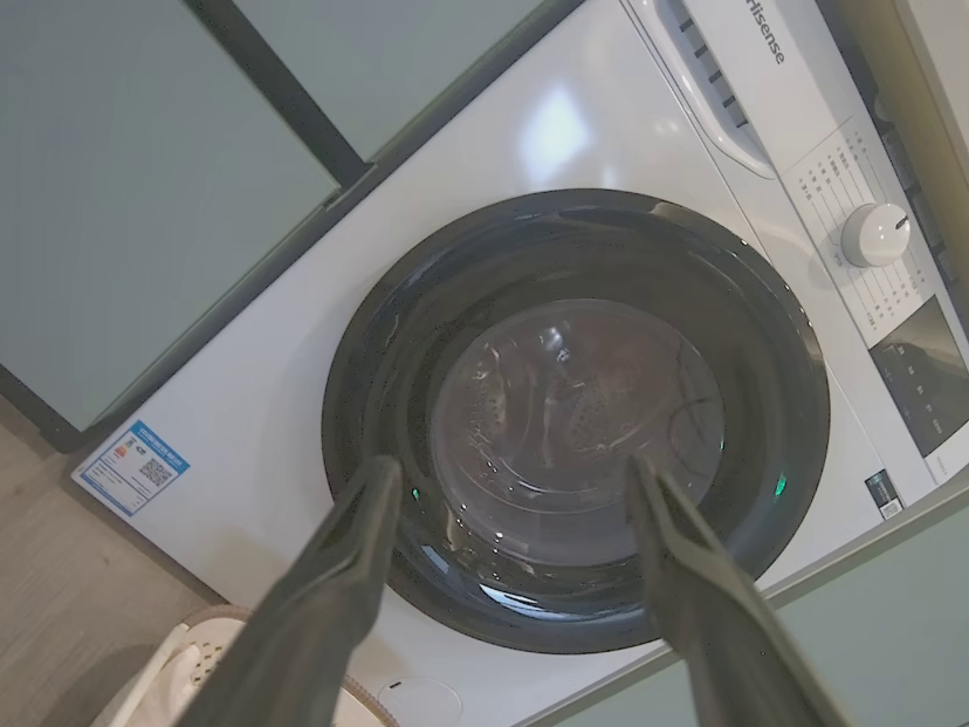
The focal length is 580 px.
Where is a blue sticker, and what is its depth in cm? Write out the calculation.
Position in the image: (139, 464)
Edge pixels: (111, 446), (156, 494)
Apparent size = sqrt((156 - 111)**2 + (494 - 446)**2) = 66 px
Real size ~ 6.7 cm
Distance = focal length * real size / apparent size = 580 * 6.7 / 66 = 58.9 cm
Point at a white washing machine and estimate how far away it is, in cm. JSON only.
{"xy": [586, 300], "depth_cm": 53.9}
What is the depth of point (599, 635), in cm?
64.0
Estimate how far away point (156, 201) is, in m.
0.49
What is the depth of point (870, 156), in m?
0.48
